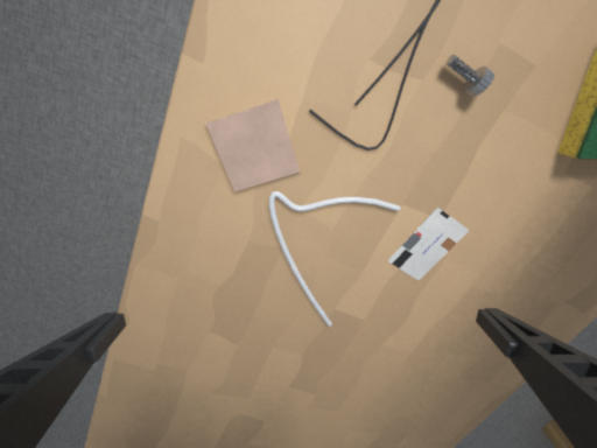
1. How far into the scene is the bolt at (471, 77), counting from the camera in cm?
Around 27.3 centimetres.
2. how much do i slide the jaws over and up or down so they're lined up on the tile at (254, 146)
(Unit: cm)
4.4 centimetres to the left; 2.5 centimetres up.
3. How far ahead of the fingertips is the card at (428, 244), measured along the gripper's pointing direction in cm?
Around 26.0 centimetres.
